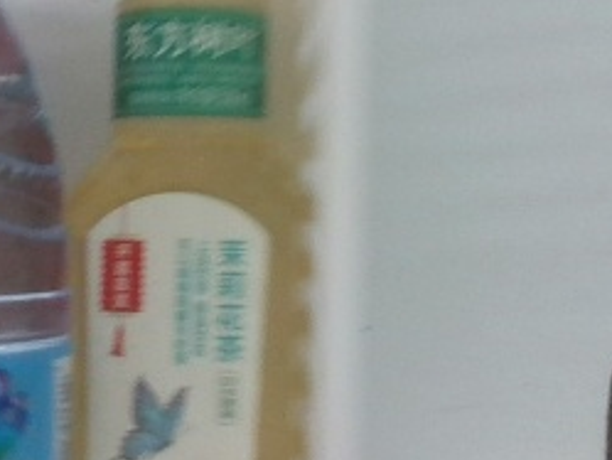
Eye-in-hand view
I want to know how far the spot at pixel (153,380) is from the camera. 25 cm
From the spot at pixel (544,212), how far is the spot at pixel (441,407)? 7 cm
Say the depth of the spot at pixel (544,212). 34 cm
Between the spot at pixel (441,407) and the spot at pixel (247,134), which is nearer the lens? the spot at pixel (247,134)
